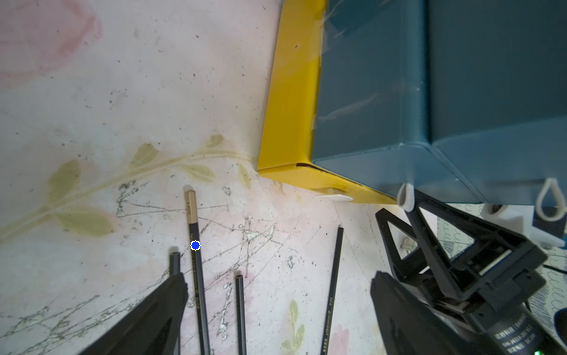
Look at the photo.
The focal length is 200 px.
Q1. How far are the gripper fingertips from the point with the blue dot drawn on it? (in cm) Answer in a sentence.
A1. Measured from the fingertips, the point with the blue dot drawn on it is 9.8 centimeters away.

